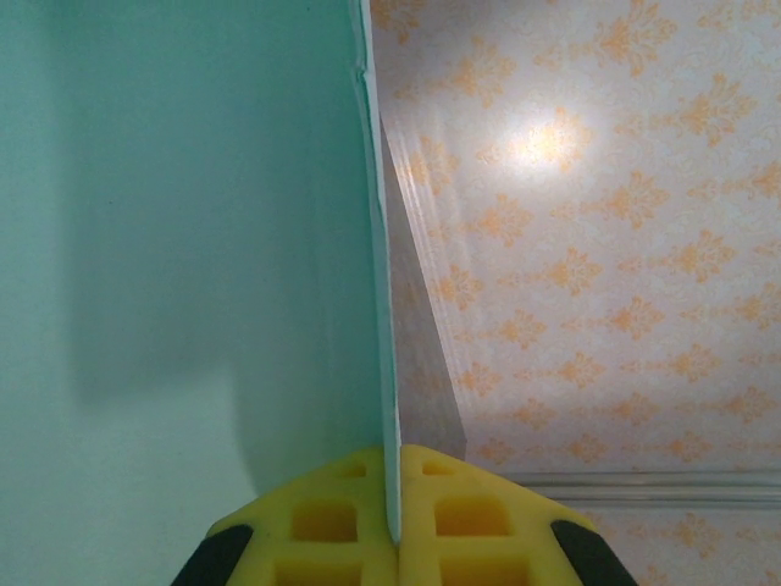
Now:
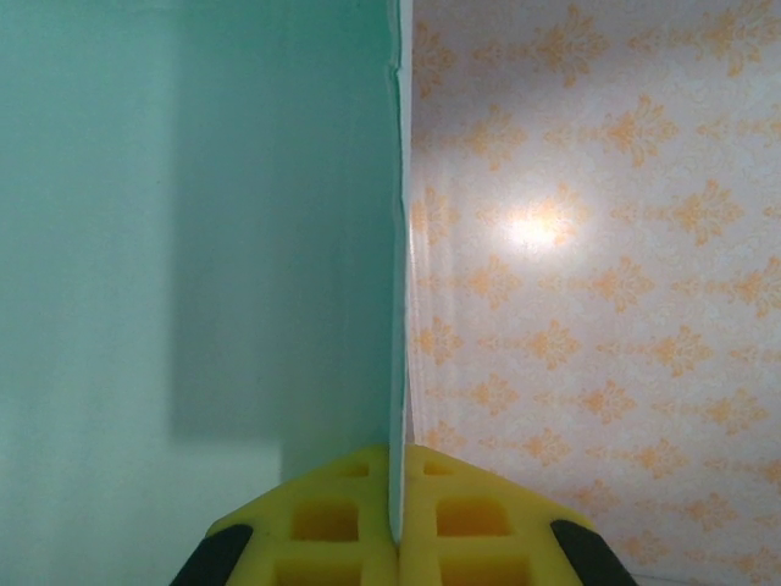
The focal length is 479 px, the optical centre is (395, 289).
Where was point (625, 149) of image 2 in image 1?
[621, 59]
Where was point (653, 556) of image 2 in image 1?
[697, 452]
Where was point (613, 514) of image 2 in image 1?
[653, 421]
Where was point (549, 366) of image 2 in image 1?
[573, 293]
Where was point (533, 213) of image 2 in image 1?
[535, 143]
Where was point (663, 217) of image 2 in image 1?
[670, 124]
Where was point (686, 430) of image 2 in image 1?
[717, 332]
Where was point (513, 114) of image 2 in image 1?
[498, 43]
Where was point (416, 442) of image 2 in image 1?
[454, 386]
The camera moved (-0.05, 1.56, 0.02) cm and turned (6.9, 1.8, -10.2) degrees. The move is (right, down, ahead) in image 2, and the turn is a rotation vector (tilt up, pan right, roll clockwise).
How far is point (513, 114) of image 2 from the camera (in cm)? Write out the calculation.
Same point in image 1: (498, 43)
Lens distortion: small
Corrected for the turn = (498, 43) rotated by (-6.9, -1.8, 10.2) degrees = (512, 132)
Shift in y = 132 - 114 = 18 px
Pixels from centre = 132 - 289 = -157 px
Depth = (focal length · move down - pixels from centre · move ahead) / shift = (479 · 1.56 - (-157) · 0.02) / 18 = (747.24 - (-3.14)) / 18 = 750.38 / 18 = 41.7 cm
